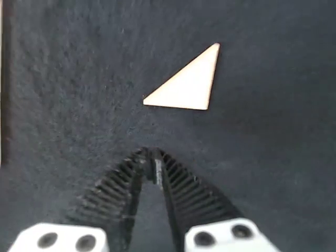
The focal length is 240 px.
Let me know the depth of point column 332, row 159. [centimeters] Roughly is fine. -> About 16 centimeters from the camera.
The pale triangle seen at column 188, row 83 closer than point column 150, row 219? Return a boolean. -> true
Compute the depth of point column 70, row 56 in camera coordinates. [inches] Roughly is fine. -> That's 5 inches.
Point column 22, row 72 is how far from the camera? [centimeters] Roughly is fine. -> 13 centimeters from the camera.
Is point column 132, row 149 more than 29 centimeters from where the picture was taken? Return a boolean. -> false
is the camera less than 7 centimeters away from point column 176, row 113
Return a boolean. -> false
